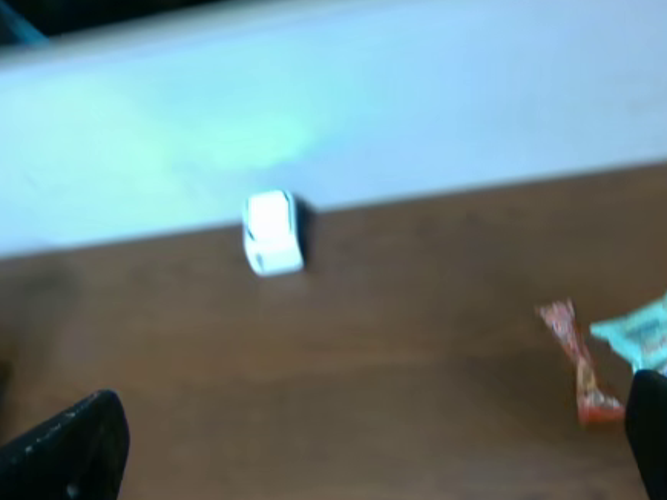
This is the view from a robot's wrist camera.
Question: i need the depth for the spot at pixel (197, 286)
Answer: Approximately 0.896 m

Question: How much extra distance from the camera does the spot at pixel (2, 154) have compared with the spot at pixel (422, 32)?
Answer: Approximately 0.201 m

Question: Range to the spot at pixel (350, 430)?
Answer: Approximately 0.641 m

Question: Depth of the spot at pixel (456, 218) from the viewer?
Answer: Approximately 0.858 m

Question: In this image, which is closer: the spot at pixel (244, 381) or the spot at pixel (522, 378)?
Answer: The spot at pixel (522, 378)

Question: I want to know how far the spot at pixel (422, 32) is from the spot at pixel (522, 378).
Answer: Approximately 0.496 m

Question: What distance separates the spot at pixel (456, 218) from the spot at pixel (2, 154)?
Answer: Approximately 0.806 m

